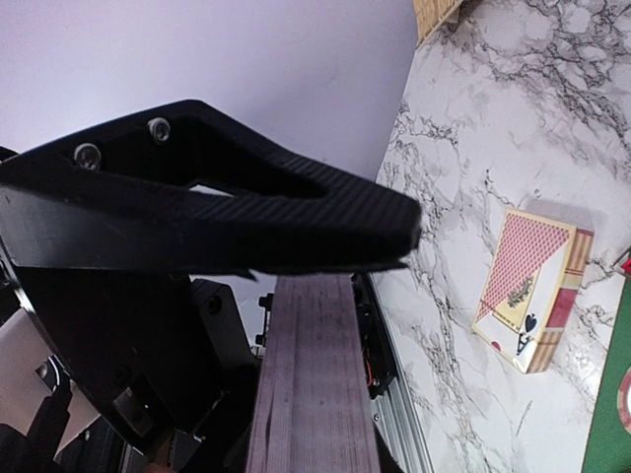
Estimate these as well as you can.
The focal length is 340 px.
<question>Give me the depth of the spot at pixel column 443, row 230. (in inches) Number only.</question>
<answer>12.4</answer>
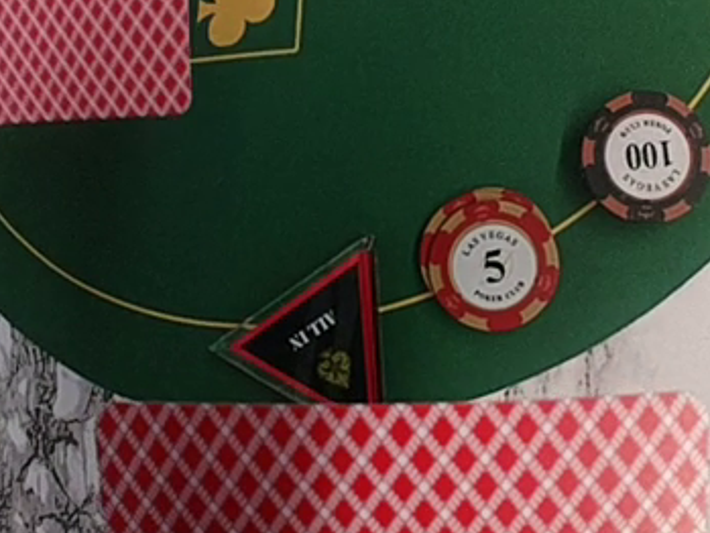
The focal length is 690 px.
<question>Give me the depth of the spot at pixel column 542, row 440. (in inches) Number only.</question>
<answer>2.4</answer>
